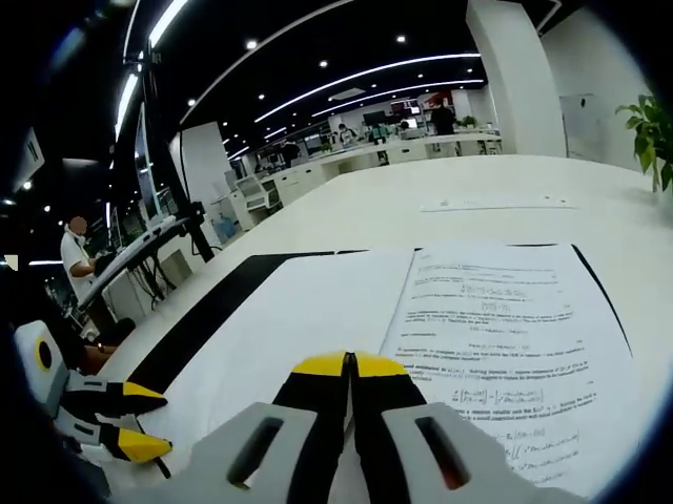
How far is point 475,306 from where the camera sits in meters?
0.135

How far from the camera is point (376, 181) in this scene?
0.642 metres

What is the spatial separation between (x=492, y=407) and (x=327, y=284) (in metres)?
0.182

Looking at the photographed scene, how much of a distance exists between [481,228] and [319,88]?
5518 millimetres

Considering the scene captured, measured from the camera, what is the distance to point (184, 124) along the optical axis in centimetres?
304.4

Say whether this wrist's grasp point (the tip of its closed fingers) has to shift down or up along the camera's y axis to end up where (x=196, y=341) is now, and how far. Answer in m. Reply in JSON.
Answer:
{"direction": "down", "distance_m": 0.035}

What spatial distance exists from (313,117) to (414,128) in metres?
2.923

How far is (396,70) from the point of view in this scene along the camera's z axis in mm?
4155

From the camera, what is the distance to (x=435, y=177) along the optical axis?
509 mm

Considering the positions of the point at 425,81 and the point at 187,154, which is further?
the point at 425,81

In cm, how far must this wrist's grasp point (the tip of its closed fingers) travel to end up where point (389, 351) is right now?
2.4

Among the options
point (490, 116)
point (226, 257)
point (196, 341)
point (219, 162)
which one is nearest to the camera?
point (196, 341)

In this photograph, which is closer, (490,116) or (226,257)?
(226,257)

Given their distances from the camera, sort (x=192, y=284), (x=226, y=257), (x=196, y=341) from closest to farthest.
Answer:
(x=196, y=341) → (x=192, y=284) → (x=226, y=257)

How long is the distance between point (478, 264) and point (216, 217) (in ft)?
14.431

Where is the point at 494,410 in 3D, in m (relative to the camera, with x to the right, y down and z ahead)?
(0.074, 0.075, 0.071)

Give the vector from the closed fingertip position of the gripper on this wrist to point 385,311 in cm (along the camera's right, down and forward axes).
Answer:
(2.6, -2.1, 3.8)

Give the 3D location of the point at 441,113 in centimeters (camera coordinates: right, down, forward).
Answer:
(172.7, -259.0, 311.1)

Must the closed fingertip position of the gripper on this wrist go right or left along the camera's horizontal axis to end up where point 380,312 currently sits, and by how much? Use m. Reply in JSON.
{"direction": "right", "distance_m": 0.023}

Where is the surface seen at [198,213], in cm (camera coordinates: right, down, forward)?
(-37.3, -11.2, 46.7)

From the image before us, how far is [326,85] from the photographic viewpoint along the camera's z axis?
398.1 centimetres

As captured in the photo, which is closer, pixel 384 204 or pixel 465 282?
pixel 465 282

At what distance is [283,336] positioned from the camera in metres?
0.173

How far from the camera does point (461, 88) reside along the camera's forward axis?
435.3cm

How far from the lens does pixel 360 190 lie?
58.1cm

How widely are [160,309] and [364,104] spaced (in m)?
6.445

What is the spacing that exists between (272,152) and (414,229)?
5.461m
